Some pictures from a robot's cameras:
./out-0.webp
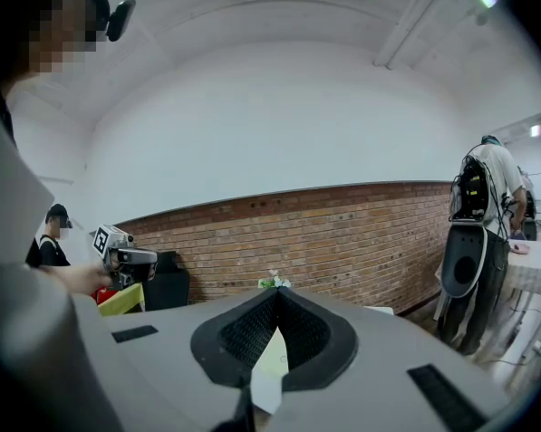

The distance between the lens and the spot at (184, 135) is 0.868 m.
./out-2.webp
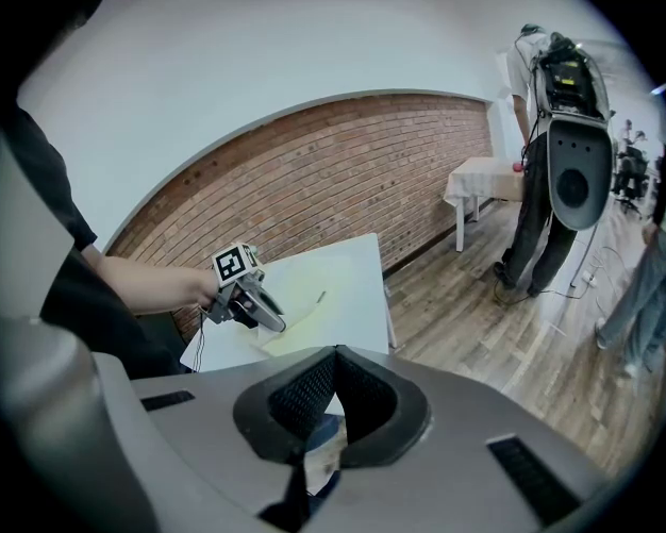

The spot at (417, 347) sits 0.875 m from the camera.
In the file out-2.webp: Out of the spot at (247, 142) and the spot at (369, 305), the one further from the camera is the spot at (247, 142).
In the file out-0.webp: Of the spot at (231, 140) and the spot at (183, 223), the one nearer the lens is the spot at (231, 140).
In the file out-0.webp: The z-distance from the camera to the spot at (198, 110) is 0.854 m.
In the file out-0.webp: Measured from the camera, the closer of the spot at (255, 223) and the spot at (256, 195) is the spot at (256, 195).
